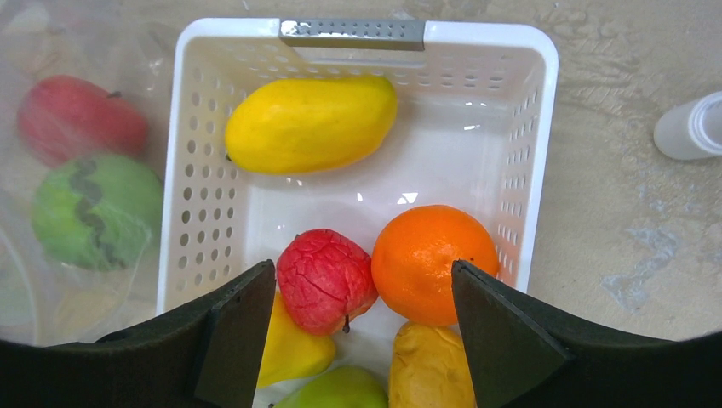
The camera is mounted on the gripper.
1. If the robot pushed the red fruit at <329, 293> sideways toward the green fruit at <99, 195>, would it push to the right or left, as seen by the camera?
left
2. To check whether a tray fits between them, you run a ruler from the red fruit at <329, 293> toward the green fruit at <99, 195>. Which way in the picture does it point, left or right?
left
